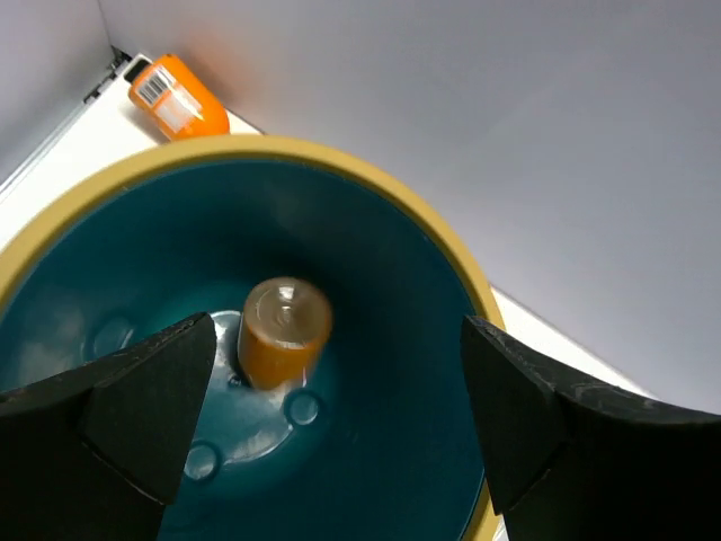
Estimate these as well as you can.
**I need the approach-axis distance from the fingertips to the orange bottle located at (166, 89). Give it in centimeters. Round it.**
31 cm

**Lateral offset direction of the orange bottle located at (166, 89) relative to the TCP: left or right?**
left

